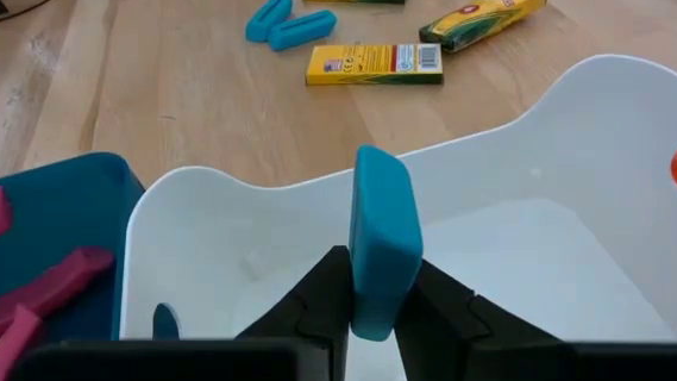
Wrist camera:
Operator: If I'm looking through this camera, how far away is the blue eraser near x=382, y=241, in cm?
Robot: 7.2 cm
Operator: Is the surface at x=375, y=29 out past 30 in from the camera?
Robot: No
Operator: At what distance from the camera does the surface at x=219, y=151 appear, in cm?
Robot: 25.0 cm
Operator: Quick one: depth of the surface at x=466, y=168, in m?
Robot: 0.176 m
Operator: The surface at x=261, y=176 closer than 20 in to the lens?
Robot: Yes
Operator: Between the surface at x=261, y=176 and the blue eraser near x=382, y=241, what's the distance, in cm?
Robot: 17.2 cm
